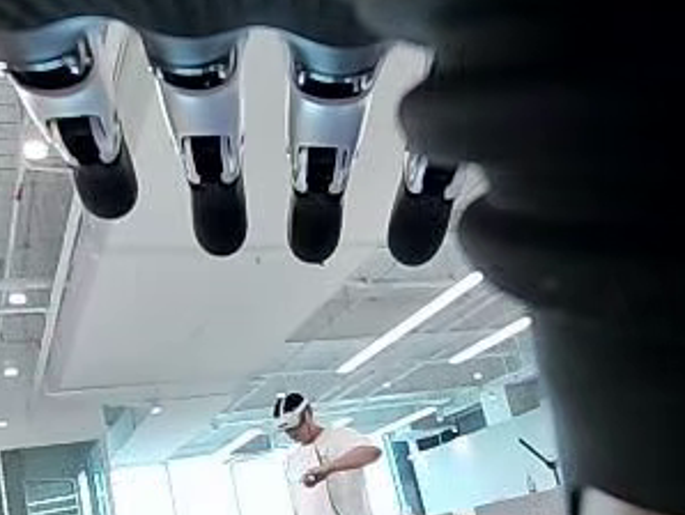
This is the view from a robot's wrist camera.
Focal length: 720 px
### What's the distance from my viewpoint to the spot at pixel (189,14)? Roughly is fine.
Around 97 mm

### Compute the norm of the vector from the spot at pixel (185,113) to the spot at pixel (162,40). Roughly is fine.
Around 53 mm

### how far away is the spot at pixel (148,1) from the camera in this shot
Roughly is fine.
Around 93 mm

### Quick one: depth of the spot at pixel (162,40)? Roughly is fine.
Around 108 mm

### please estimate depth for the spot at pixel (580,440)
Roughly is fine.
Around 70 mm

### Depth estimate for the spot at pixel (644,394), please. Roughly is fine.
Around 63 mm

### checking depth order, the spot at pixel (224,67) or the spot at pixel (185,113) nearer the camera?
The spot at pixel (224,67)

